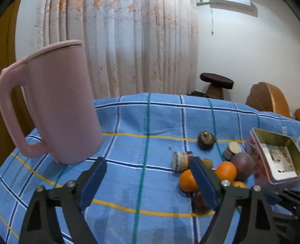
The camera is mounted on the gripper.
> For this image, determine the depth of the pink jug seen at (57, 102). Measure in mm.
144 millimeters.
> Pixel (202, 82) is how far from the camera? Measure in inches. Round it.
90 inches.
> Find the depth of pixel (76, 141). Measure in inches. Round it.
7 inches.
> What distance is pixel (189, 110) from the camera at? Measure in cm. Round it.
27 centimeters.
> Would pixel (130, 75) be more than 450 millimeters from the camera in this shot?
Yep.
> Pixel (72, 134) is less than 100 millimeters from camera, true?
Nope.
